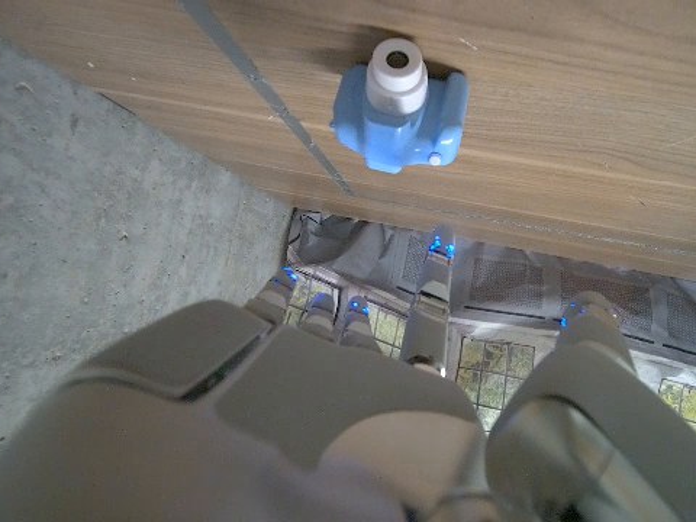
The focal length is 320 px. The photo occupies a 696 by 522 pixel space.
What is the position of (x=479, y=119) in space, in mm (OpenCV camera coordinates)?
(102, -100, 237)

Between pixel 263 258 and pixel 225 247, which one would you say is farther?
pixel 263 258

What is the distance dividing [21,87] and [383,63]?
352 mm

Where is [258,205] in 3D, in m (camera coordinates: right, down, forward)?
(-0.188, -0.112, 0.757)

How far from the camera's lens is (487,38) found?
162 mm

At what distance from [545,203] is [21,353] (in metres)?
0.594

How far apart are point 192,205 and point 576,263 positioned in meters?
0.817

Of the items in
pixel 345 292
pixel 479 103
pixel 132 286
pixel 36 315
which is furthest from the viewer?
pixel 345 292

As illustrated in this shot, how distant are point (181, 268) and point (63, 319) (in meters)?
0.172

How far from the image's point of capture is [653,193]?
277 mm

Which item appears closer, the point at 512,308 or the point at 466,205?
the point at 466,205

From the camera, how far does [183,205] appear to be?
550mm

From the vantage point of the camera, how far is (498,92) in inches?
7.85

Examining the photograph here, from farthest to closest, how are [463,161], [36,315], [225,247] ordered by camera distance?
[225,247] > [36,315] > [463,161]

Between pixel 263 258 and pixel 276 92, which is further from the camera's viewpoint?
pixel 263 258

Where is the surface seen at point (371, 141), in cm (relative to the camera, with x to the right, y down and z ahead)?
(1.5, -6.2, 18.4)

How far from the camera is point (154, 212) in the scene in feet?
1.646

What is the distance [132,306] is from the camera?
49.4 cm

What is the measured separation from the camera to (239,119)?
36.7 cm

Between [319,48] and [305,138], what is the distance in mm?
160

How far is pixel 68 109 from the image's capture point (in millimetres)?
382

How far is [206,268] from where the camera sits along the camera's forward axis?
0.627m

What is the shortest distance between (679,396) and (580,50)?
85.1 centimetres
